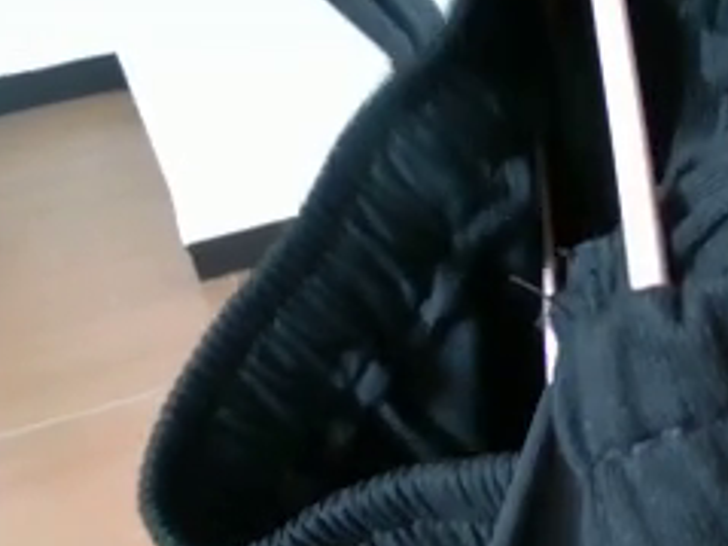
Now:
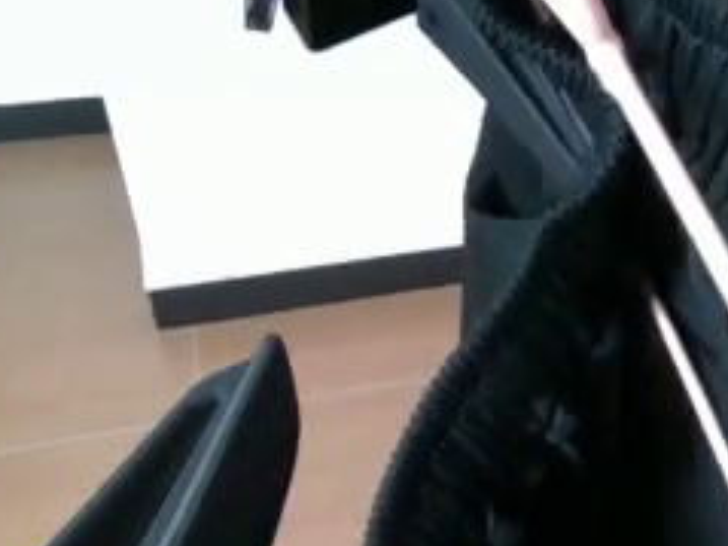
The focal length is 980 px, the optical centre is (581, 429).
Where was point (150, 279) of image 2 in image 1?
[186, 232]
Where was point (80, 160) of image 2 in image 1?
[102, 119]
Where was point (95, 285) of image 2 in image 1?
[133, 244]
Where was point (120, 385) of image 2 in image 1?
[171, 341]
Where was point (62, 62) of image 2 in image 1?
[71, 21]
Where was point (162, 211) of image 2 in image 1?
[190, 162]
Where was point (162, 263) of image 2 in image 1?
[197, 215]
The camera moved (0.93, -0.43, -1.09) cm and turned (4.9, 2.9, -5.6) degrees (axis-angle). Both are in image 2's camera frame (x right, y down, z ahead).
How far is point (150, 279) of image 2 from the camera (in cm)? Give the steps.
Same point in image 1: (186, 232)
Lens distortion: small
Corrected for the turn = (186, 232) rotated by (-4.9, -2.9, 5.6) degrees = (151, 275)
Disparity in y = 275 - 279 = -4 px, too small to triangulate
Estimated depth ≈ 168.7 cm
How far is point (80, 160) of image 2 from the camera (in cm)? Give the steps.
Same point in image 1: (102, 119)
Lens distortion: small
Corrected for the turn = (102, 119) rotated by (-4.9, -2.9, 5.6) degrees = (81, 155)
Disparity in y = 155 - 160 = -5 px, too small to triangulate
Estimated depth ≈ 208.2 cm
